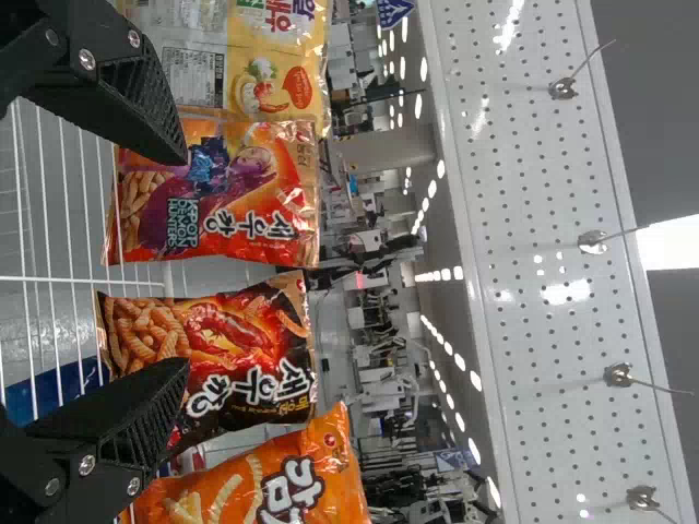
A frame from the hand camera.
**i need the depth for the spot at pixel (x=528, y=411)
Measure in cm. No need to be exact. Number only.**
46

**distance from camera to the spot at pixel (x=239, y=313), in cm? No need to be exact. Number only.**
43

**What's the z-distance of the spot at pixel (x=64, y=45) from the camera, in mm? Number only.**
99

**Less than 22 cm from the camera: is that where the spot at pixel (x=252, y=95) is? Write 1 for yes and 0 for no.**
0

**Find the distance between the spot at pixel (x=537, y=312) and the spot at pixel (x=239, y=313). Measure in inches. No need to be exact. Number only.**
12

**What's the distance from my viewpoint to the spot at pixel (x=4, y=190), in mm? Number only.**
320

